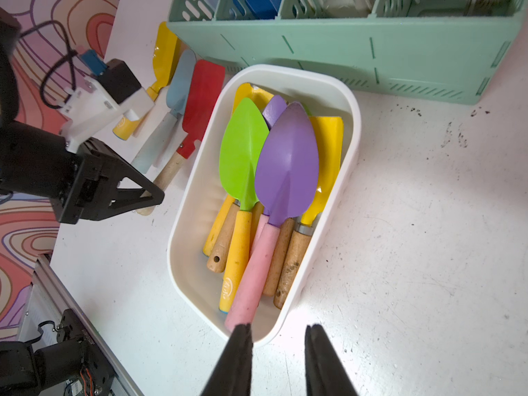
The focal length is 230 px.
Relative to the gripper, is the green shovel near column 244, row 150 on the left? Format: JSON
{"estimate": true}

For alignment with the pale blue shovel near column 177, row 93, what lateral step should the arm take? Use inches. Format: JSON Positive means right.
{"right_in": -6.9}

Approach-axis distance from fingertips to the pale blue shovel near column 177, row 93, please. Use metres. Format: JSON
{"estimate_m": 0.354}

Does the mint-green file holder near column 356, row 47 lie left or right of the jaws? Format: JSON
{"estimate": "right"}

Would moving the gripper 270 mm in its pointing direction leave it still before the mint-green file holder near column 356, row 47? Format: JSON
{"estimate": false}

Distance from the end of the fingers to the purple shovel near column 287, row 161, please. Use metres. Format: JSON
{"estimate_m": 0.163}

